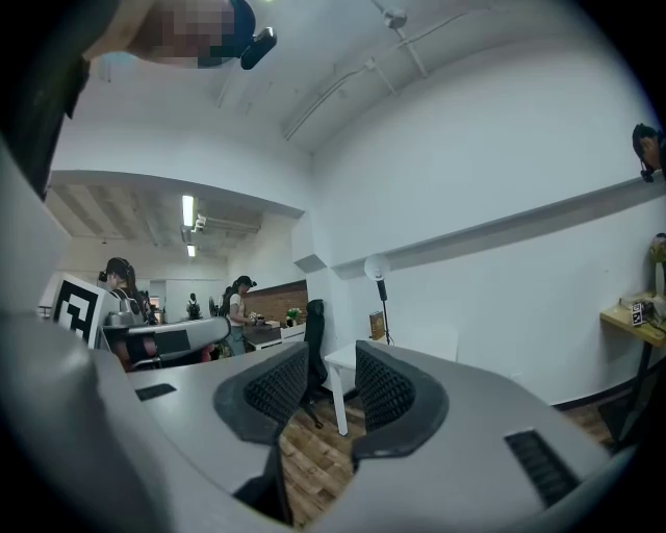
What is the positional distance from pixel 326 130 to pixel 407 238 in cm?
165.9

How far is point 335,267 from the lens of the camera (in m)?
1.627

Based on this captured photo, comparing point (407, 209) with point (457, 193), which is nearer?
point (457, 193)

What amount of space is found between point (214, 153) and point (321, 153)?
128.7cm

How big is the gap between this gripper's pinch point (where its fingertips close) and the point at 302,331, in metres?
1.961

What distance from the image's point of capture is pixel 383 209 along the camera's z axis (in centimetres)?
123.9

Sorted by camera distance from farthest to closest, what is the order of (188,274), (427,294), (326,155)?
1. (188,274)
2. (326,155)
3. (427,294)

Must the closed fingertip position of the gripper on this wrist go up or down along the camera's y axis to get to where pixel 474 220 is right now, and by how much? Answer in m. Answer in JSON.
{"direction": "up", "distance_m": 0.331}

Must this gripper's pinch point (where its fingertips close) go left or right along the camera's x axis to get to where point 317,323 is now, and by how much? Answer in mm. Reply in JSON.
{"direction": "left", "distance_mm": 130}

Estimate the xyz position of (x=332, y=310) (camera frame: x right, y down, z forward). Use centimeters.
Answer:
(0.3, 46.6, 154.9)

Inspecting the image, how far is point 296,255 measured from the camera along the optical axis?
1.780 m

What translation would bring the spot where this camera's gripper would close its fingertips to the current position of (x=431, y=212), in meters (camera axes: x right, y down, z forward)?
(0.701, -0.415, 0.863)

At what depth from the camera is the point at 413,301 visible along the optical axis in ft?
3.886

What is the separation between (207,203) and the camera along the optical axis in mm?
2645

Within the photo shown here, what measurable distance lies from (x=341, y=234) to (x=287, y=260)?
120.3 centimetres

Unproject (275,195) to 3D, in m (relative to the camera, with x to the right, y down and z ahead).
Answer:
(-0.576, -0.703, 1.472)

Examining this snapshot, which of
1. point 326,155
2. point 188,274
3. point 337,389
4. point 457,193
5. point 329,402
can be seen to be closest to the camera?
point 457,193

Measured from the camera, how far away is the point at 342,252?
153.2 centimetres

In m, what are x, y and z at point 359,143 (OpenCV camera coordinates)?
(0.288, -1.277, 1.407)

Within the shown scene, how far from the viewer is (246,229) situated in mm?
3355

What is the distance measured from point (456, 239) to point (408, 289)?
53.8 centimetres

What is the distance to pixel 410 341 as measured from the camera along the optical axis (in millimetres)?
1087

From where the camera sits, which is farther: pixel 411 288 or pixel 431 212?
pixel 411 288

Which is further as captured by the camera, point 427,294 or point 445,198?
point 427,294

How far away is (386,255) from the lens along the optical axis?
4.508ft

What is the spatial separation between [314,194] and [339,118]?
3.161 ft

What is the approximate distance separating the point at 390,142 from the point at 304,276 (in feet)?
5.905
